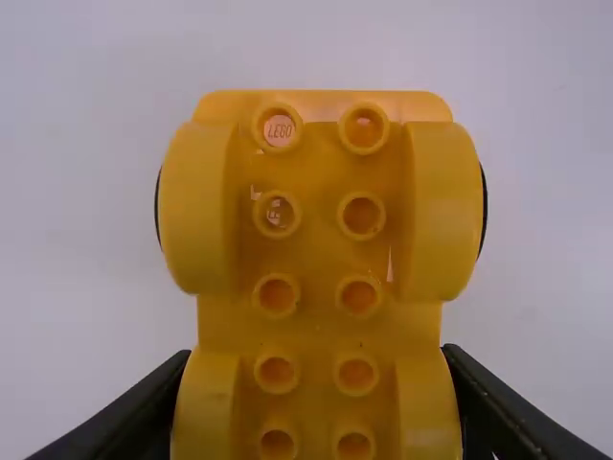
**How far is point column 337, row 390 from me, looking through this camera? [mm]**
It's roughly 77 mm from the lens.

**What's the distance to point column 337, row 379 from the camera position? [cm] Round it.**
Looks like 7 cm.

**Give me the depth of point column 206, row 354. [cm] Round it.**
Point column 206, row 354 sits about 8 cm away.

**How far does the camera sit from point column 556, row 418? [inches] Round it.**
Around 7 in.

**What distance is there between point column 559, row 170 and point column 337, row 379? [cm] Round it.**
Around 13 cm.

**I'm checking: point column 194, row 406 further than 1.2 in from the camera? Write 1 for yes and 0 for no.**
1

